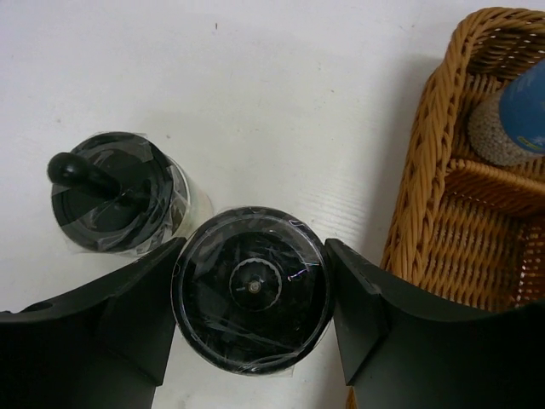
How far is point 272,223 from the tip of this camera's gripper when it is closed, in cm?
2.9

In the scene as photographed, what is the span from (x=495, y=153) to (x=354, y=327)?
0.228m

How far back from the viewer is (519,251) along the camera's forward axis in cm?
25.2

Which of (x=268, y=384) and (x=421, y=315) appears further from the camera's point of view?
(x=268, y=384)

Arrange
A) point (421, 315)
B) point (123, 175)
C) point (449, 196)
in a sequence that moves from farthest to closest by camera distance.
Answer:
point (449, 196) > point (123, 175) > point (421, 315)

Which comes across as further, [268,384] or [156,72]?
[156,72]

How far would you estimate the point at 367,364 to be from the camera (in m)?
0.086

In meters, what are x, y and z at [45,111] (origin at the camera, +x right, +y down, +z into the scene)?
(-0.194, -0.086, 0.289)

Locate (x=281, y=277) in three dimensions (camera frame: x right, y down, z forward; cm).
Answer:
(0.5, 2.4, 11.8)

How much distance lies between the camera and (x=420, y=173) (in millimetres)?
219

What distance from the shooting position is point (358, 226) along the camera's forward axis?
0.880ft

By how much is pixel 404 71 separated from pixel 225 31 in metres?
0.165

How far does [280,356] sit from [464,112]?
10.39 inches

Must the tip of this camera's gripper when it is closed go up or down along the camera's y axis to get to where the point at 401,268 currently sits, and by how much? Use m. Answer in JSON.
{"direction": "down", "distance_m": 0.020}

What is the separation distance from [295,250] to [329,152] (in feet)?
0.577

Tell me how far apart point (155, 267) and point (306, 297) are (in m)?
0.053

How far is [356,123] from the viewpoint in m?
0.283

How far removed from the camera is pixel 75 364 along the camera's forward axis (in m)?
0.064

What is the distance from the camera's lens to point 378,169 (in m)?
0.276

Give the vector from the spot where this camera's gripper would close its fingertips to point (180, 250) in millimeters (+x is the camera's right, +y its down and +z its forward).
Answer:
(-30, 0, -13)

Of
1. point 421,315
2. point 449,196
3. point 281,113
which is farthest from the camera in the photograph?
point 281,113

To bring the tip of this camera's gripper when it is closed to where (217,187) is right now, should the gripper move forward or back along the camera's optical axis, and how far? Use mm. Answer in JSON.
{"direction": "forward", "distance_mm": 126}

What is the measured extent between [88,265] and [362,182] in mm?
233

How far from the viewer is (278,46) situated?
296 mm

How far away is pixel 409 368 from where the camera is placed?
0.062 meters

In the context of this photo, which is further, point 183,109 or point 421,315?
point 183,109

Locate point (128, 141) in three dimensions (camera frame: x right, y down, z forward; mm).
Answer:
(-70, -34, 166)
